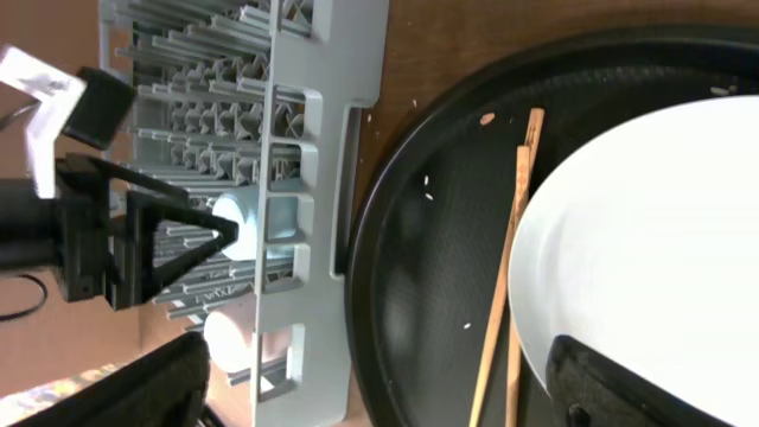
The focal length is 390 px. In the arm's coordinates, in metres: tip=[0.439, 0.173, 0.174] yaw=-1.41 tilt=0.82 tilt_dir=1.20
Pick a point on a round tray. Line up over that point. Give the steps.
Round tray: at (601, 77)
Going straight down, the gripper lands at: (581, 261)
Gap right in the image ≈ 0.009 m
Gap up in the image ≈ 0.105 m
Image right, in the arm's axes = (cos(yaw), sin(yaw)) = (cos(-1.41), sin(-1.41)) = (0.160, -0.987)
Image up, in the arm's axes = (-sin(yaw), cos(yaw)) = (0.987, 0.160)
Move = gap right × image right + gap up × image up = 0.009 × (0.160, -0.987) + 0.105 × (0.987, 0.160) = (0.105, 0.008) m
New position = tip + move = (0.439, 0.173) + (0.105, 0.008) = (0.544, 0.181) m
Distance to move = √(0.105² + 0.008²) = 0.105 m
Already lined up (within 0.02 m)? 0.105 ≥ 0.02, so no
